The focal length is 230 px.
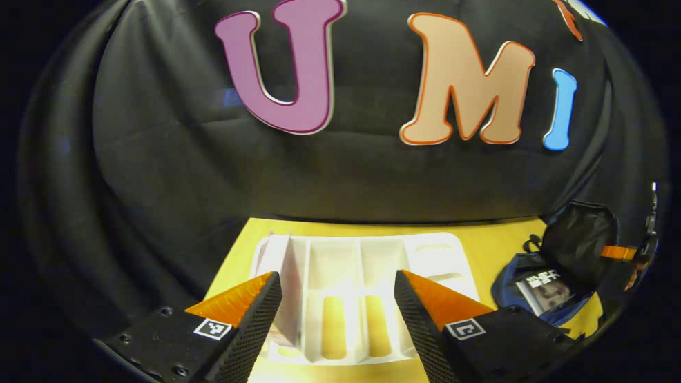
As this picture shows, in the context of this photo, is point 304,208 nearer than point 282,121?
No

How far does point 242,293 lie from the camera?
10.5 cm

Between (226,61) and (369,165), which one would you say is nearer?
(226,61)

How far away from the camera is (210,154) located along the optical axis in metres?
0.433

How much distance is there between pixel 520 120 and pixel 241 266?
2.596ft

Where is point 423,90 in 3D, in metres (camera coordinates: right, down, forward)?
(0.150, -0.208, 0.342)

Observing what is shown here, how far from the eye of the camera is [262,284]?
0.120 m

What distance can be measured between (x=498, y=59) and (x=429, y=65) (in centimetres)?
16.6

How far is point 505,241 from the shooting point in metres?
0.549

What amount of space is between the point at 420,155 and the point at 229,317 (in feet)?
1.503

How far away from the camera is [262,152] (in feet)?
1.459

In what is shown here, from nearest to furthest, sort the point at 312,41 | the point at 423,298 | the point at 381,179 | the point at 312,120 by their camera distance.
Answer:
the point at 423,298
the point at 312,41
the point at 312,120
the point at 381,179

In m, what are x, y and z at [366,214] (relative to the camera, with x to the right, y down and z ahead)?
(0.069, 0.069, 0.582)

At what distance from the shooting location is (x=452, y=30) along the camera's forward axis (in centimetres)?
25.1

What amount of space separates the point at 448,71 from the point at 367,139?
0.733ft

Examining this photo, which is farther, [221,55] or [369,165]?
[369,165]

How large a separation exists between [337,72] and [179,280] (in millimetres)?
764

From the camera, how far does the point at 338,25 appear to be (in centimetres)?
26.5

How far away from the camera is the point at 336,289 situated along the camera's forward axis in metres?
0.434

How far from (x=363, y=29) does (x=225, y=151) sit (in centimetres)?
39.4

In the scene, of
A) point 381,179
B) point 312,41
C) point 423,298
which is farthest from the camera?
point 381,179

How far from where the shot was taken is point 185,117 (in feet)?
1.178

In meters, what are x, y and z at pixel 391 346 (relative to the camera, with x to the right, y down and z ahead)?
(0.098, 0.347, 0.323)
